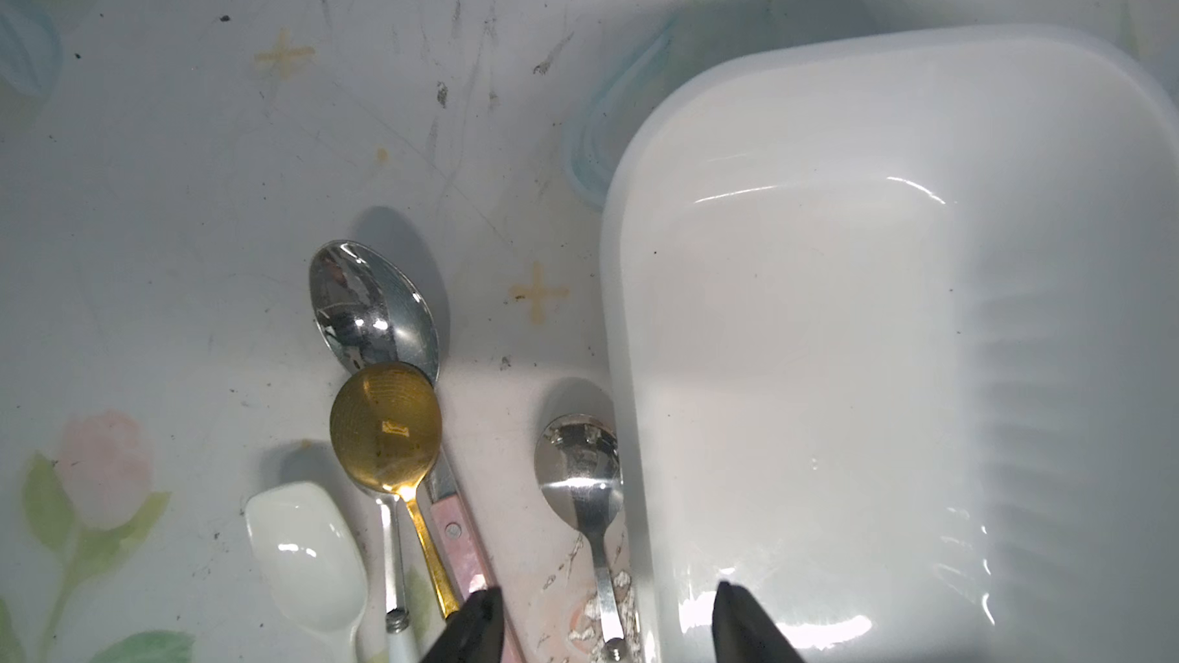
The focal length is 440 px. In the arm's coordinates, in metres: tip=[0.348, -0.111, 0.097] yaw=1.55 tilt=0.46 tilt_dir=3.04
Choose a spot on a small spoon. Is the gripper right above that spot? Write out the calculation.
Small spoon: at (583, 463)
Spot straight below the gripper: (604, 481)
Offset right in the image ≈ -0.008 m
Offset up in the image ≈ 0.007 m
Image right, in the arm's axes = (cos(yaw), sin(yaw)) = (cos(1.55), sin(1.55)) = (0.021, 1.000)
Image up, in the arm's axes = (-sin(yaw), cos(yaw)) = (-1.000, 0.021)
Move = offset right * image right + offset up * image up = -0.008 * (0.021, 1.000) + 0.007 * (-1.000, 0.021) = (-0.007, -0.008) m
Goal = tip + move = (0.348, -0.111) + (-0.007, -0.008) = (0.341, -0.119) m
Length of the move = sqrt((-0.007)^2 + (-0.008)^2) = 0.011 m
Lined up (within 0.02 m)? 0.011 < 0.02, so yes
